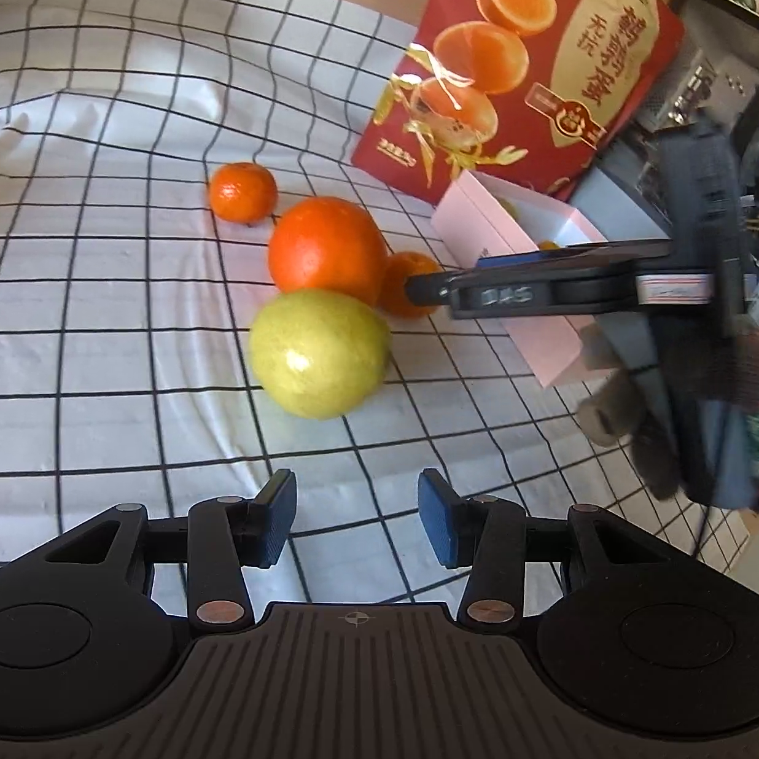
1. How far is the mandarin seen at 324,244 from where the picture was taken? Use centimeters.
22.7 cm
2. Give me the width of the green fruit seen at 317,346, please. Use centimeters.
6.1 cm
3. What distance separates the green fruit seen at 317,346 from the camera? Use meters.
0.190 m
